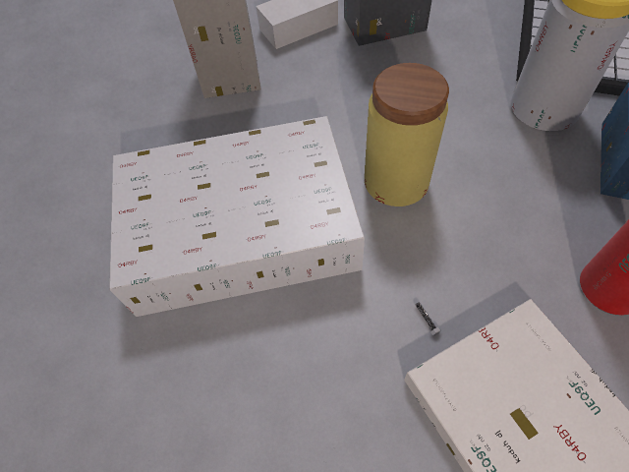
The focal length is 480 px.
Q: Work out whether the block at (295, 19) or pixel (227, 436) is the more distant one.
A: the block at (295, 19)
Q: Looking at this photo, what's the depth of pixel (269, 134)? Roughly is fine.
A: 461 millimetres
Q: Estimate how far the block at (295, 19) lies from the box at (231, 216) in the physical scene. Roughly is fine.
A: 319 millimetres
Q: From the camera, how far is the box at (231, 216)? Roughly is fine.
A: 413 millimetres
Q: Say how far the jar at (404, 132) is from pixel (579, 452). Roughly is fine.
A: 267 millimetres
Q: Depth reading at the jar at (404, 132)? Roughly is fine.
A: 387 millimetres
